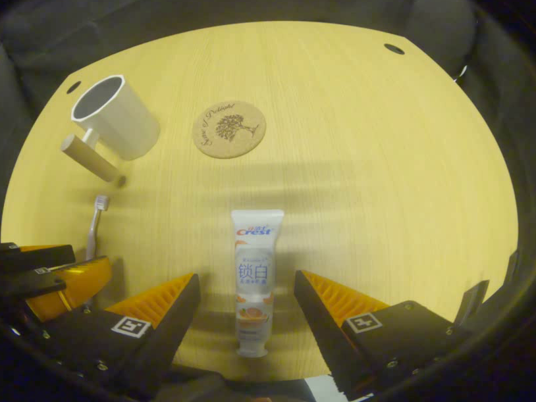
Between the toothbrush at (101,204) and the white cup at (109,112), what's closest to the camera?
The white cup.
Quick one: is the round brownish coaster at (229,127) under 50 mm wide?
Nope.
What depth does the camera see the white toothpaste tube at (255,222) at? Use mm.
189 mm.
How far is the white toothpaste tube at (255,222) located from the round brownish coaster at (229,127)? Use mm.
137 mm.
